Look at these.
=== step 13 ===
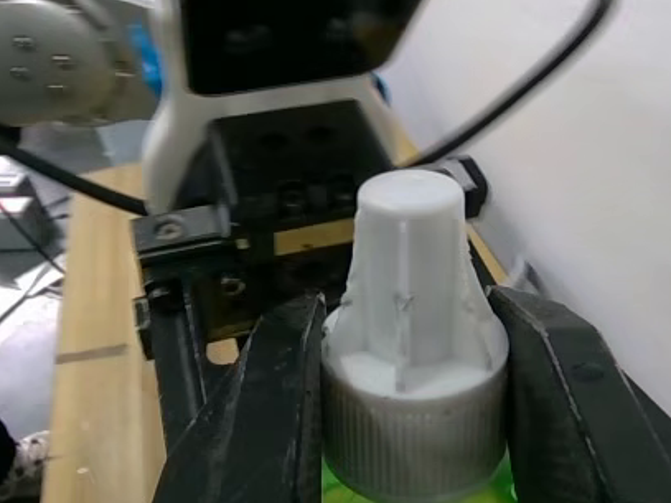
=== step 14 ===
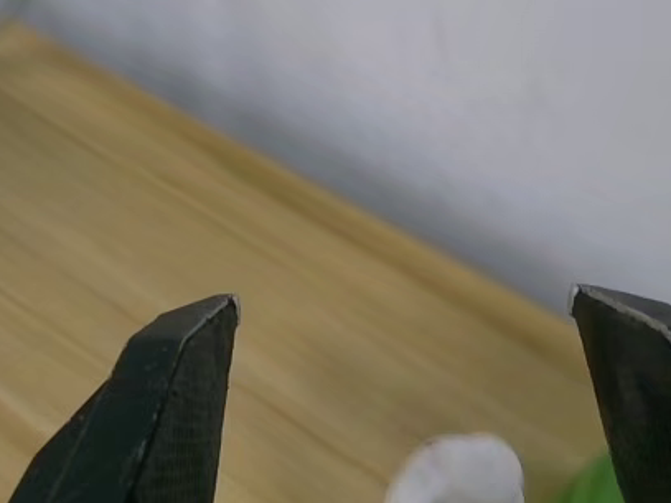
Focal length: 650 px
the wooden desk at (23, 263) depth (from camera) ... 187 mm.
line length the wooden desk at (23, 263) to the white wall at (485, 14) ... 146 mm.
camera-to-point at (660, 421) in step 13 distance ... 68 mm.
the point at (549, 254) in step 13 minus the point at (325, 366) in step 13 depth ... 336 mm.
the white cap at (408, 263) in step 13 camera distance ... 79 mm.
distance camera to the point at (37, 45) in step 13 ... 203 mm.
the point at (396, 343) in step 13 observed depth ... 82 mm.
